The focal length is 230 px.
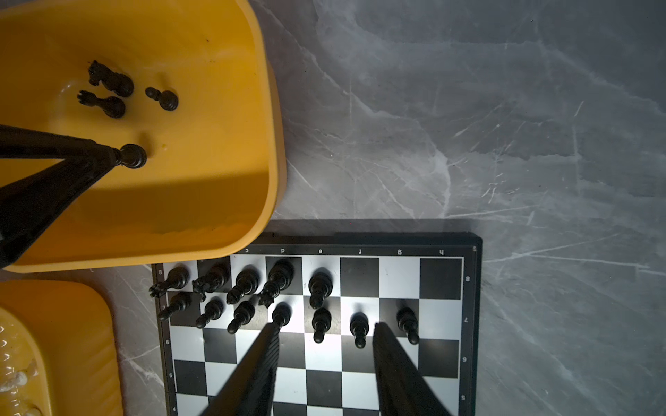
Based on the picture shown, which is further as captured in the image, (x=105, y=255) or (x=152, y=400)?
(x=152, y=400)

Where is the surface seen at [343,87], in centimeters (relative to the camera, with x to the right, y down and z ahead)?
(1.5, -8.9, 19.6)

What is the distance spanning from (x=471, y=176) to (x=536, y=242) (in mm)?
73

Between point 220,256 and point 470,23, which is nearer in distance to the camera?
point 220,256

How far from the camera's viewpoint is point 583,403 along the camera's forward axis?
0.198 m

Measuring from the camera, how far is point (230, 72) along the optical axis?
0.659 ft

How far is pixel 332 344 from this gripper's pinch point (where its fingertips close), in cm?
12.4

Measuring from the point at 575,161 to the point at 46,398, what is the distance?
0.440 metres

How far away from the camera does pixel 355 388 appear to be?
0.202 meters

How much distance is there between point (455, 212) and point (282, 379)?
8.00 inches

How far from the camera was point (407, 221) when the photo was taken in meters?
0.200

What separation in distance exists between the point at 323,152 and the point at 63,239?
0.236 meters

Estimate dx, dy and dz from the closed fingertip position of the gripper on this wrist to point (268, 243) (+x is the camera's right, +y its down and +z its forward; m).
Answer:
(-0.046, -0.017, 0.103)

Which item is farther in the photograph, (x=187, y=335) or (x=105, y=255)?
(x=187, y=335)

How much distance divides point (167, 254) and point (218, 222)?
0.058m

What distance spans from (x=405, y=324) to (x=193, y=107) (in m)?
0.247

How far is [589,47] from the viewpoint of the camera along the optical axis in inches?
6.83

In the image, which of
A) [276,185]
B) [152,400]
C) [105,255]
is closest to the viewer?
[276,185]

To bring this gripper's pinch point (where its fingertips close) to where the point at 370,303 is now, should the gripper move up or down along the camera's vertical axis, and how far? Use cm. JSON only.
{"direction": "down", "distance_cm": 2.9}

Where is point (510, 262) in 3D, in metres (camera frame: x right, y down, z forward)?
(0.153, 0.048, 0.194)

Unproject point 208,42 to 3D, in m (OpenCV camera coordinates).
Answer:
(-0.095, -0.120, 0.190)

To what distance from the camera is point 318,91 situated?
0.650 feet

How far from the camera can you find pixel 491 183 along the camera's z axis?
0.190 metres

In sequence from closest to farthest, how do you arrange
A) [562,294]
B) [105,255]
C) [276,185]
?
[276,185] → [105,255] → [562,294]

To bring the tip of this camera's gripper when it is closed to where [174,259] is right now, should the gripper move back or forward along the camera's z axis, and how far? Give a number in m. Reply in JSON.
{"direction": "forward", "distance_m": 0.059}

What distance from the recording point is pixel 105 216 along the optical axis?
227mm

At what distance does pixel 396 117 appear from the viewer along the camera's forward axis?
0.193 meters
